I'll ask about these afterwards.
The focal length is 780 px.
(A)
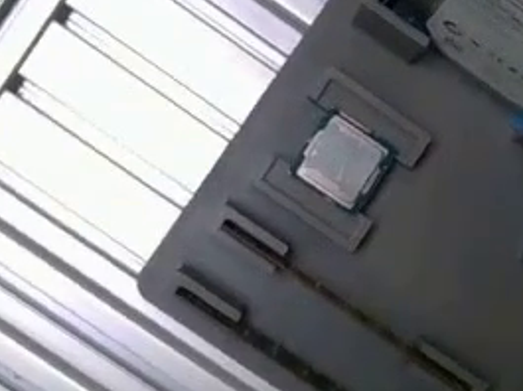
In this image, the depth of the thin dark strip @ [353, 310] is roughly fourteen inches.
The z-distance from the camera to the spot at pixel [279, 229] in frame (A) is fourteen inches.
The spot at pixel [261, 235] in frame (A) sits thirteen inches from the camera.
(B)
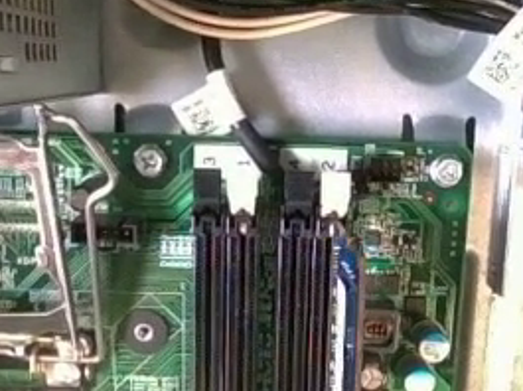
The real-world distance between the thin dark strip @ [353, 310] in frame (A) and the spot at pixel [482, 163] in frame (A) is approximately four inches.
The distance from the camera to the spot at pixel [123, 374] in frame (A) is fifteen inches.
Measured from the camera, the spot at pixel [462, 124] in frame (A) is fourteen inches away.
